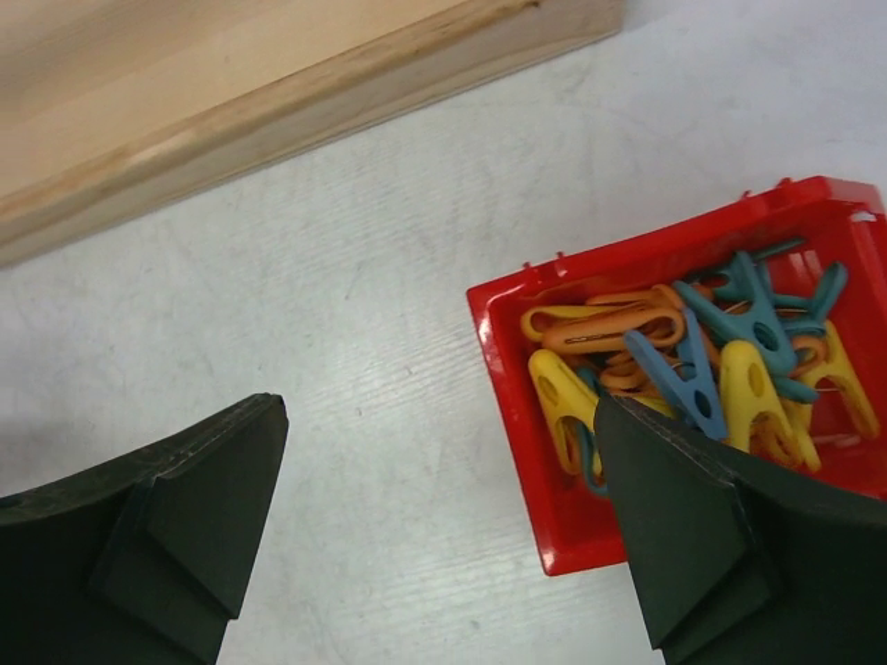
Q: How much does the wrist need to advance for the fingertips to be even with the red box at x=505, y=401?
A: 0.039m.
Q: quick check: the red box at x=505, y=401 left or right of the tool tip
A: Right.
